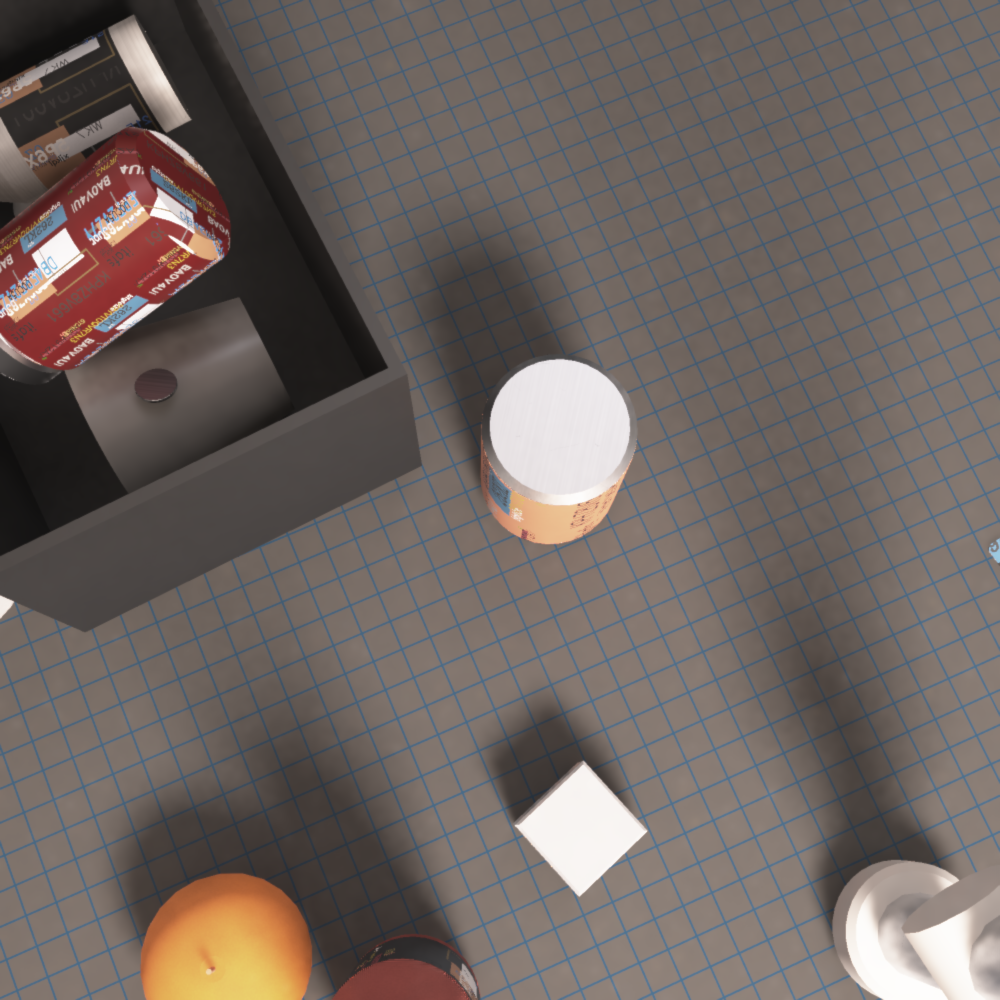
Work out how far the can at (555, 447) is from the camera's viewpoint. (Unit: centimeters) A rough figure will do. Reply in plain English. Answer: 66 cm from the camera.
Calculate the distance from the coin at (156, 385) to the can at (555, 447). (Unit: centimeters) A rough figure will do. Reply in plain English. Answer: It's about 19 cm.
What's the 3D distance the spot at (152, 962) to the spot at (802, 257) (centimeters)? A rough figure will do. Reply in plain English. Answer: Just about 51 cm.
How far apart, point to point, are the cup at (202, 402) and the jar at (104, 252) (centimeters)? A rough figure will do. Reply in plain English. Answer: The distance is about 10 cm.
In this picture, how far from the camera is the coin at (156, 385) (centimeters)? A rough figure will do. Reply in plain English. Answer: It's about 68 cm away.
